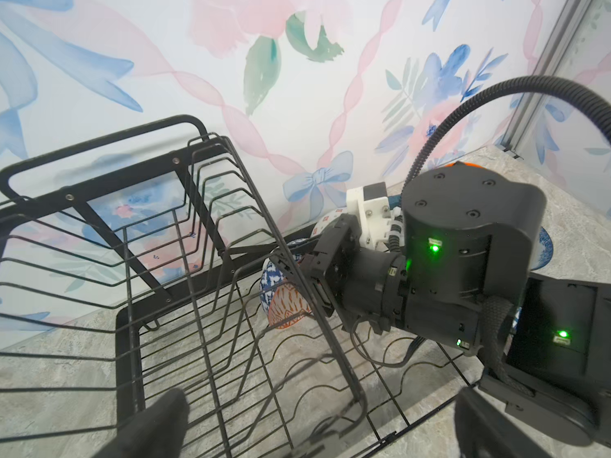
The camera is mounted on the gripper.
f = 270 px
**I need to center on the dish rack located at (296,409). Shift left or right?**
left

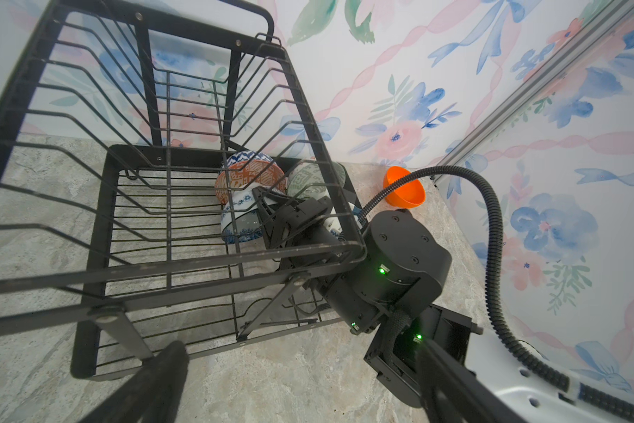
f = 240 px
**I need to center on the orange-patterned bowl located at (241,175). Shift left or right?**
left

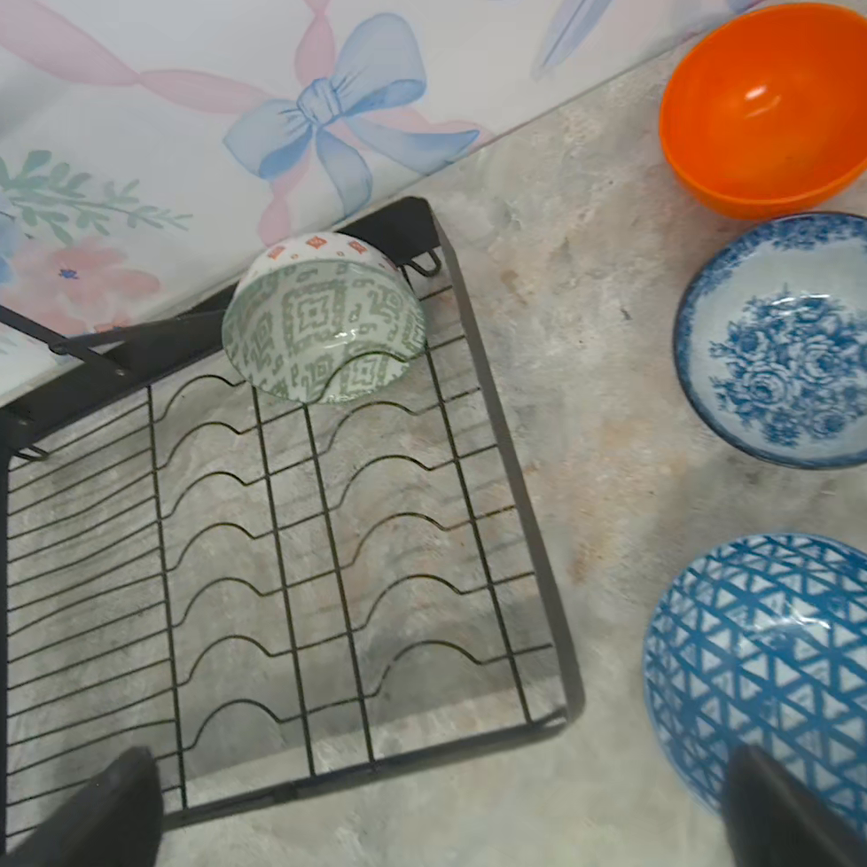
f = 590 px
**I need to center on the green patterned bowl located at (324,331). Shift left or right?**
left

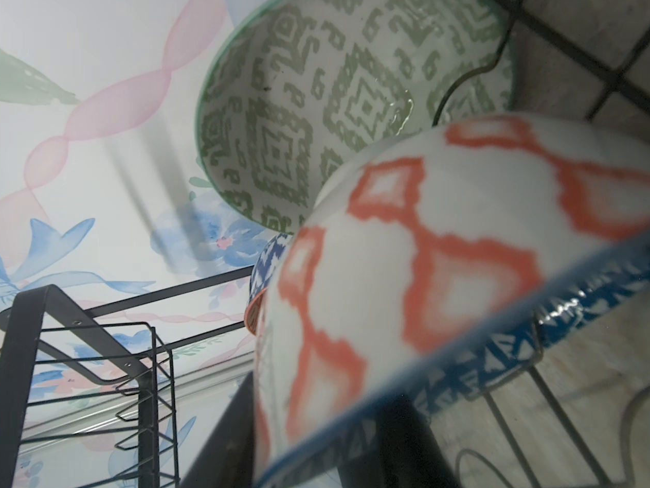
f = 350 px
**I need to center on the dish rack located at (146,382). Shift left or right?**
left

